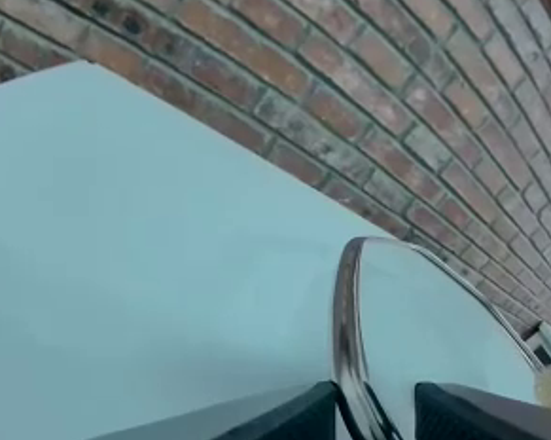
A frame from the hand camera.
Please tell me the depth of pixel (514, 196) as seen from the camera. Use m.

I'd estimate 0.54m.

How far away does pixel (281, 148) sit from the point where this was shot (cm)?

Maybe 51cm.

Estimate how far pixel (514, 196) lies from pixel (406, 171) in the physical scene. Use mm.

About 327mm apart.

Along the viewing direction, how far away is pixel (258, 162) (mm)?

388mm from the camera.

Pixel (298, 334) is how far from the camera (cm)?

19cm, roughly.

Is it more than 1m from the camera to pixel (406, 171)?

No.

